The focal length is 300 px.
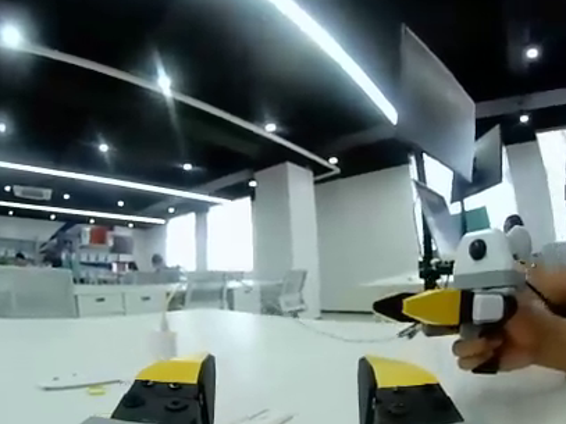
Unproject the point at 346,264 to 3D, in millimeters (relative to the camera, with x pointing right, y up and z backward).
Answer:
(1237, -1007, -5526)

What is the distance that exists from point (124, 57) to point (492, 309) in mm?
3205

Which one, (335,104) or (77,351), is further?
(335,104)

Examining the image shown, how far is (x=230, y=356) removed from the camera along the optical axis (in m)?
0.515

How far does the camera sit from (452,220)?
109.6 centimetres

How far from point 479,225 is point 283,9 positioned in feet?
6.591

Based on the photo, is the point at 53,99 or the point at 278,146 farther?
the point at 278,146

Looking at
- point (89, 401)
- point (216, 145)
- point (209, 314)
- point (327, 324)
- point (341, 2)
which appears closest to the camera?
point (89, 401)

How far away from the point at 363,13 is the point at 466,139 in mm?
1713

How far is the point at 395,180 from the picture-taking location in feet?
17.427

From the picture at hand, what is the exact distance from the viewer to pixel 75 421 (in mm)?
198

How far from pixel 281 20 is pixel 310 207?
388.4cm

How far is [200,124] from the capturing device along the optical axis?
13.021 ft

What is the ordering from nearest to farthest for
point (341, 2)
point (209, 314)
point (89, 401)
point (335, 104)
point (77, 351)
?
point (89, 401), point (77, 351), point (209, 314), point (341, 2), point (335, 104)

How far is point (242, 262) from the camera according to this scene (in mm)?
6069

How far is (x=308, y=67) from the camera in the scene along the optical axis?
299.6cm

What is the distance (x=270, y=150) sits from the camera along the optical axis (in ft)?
16.630

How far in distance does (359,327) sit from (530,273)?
1.775ft

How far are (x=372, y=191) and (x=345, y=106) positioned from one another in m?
2.208

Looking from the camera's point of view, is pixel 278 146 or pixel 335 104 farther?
pixel 278 146

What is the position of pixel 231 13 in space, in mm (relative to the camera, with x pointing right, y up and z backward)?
(-439, 1739, -2105)

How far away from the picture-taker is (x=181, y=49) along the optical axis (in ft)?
8.031

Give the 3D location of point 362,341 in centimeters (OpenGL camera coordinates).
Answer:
(17.2, -27.6, -57.4)
